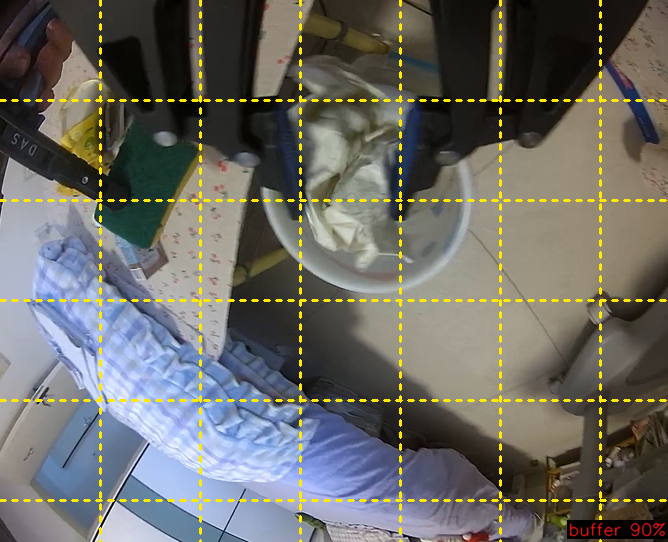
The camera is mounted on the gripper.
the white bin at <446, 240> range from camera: 8.8 inches
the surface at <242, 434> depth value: 16.8 inches
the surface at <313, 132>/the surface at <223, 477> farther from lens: the surface at <223, 477>
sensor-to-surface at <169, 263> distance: 14.2 inches
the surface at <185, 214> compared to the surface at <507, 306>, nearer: the surface at <185, 214>
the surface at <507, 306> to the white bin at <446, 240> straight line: 17.9 inches
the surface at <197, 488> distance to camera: 61.4 inches
